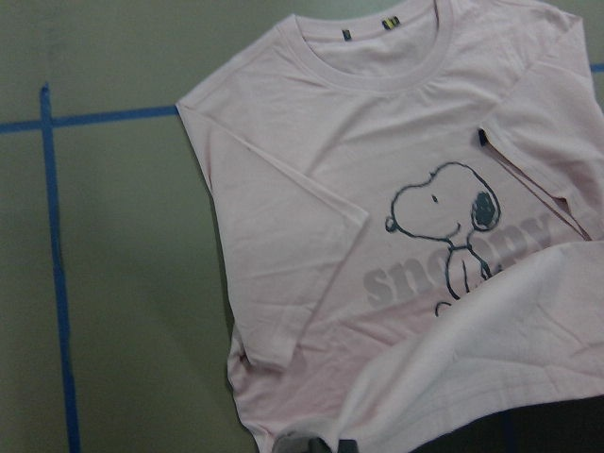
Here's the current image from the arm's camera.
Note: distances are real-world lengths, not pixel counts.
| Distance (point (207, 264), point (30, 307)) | 0.162 meters |
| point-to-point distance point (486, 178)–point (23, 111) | 0.467 meters |
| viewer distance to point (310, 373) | 0.410 meters |
